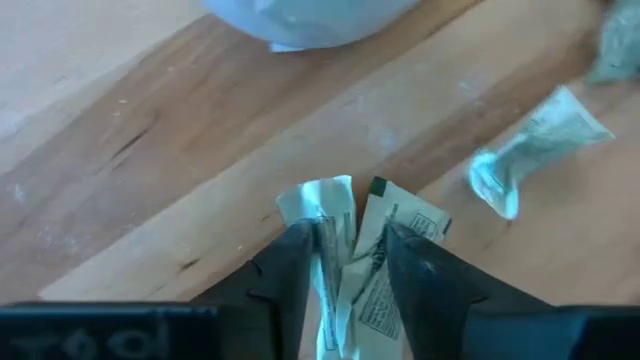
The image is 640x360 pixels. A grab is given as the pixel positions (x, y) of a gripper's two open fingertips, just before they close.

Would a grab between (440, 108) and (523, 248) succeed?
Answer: Yes

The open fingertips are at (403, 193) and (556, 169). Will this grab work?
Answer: No

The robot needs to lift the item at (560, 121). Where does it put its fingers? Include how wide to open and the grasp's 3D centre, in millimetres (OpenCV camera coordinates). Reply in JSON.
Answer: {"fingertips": [[496, 101], [548, 196]], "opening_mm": 40, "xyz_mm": [72, -12, 115]}

